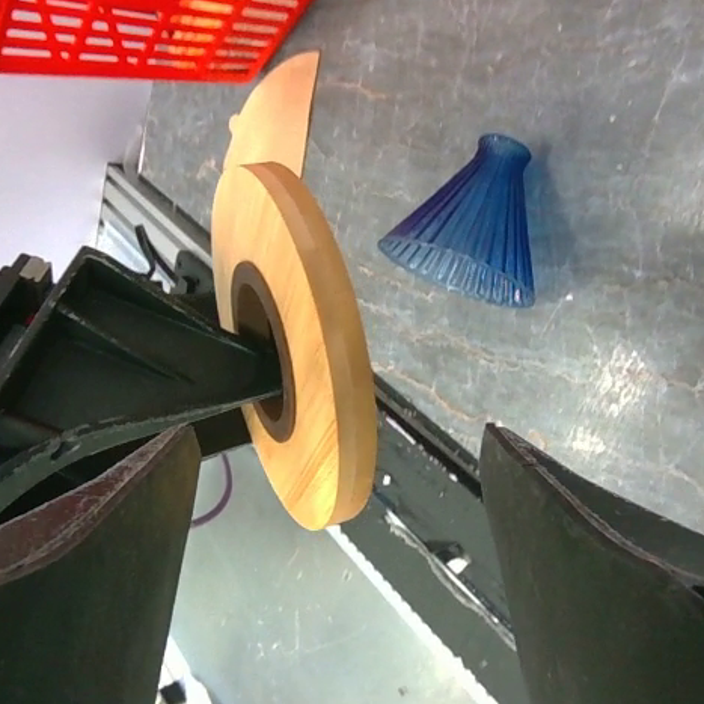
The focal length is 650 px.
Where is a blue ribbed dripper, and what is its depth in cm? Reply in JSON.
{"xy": [471, 231], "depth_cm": 34.4}
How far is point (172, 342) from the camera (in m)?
0.221
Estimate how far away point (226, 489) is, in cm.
66.4
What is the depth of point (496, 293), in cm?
37.2
